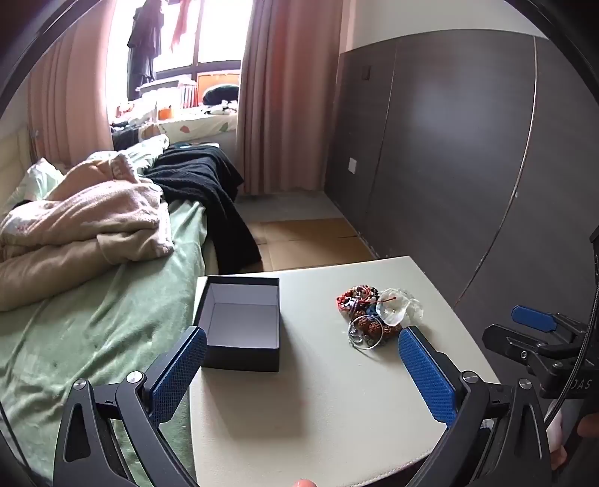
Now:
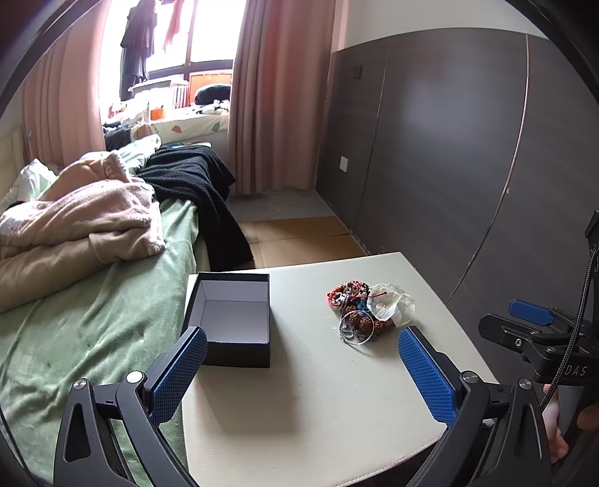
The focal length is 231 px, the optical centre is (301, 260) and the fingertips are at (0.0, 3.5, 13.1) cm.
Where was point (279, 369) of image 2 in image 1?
[287, 373]
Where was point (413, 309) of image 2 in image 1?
[422, 315]
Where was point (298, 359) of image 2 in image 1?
[307, 364]
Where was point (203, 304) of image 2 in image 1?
[212, 307]
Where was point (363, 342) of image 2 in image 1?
[372, 347]
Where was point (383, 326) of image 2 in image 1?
[392, 331]
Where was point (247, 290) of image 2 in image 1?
[257, 294]
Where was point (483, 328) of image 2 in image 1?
[488, 339]
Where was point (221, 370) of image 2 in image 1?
[230, 374]
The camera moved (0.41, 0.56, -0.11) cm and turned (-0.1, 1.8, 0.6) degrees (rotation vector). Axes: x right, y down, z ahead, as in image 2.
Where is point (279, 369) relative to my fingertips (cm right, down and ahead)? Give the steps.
Match in image 1: (287, 373)
Lens distortion: small
Without the rotation = (287, 373) rotated by (0.1, -1.8, -0.6) degrees = (281, 373)
Disparity in y = 373 - 369 = 4 px, too small to triangulate
Depth: about 26.6 cm
Right of the camera: about -2.8 cm
Down from the camera: about 13.7 cm
Offset = (right, down, depth) - fingertips = (-2.8, 13.7, 26.6) - (0.0, 3.5, 13.1) = (-2.8, 10.2, 13.5) cm
Between the fingers? no
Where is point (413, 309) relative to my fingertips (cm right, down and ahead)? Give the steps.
Match in image 1: (422, 315)
Lens distortion: too large to triangulate
Depth: about 31.7 cm
Right of the camera: about 17.1 cm
Down from the camera: about 7.5 cm
Offset = (right, down, depth) - fingertips = (17.1, 7.5, 31.7) - (0.0, 3.5, 13.1) = (17.1, 4.0, 18.6) cm
Between the fingers? no
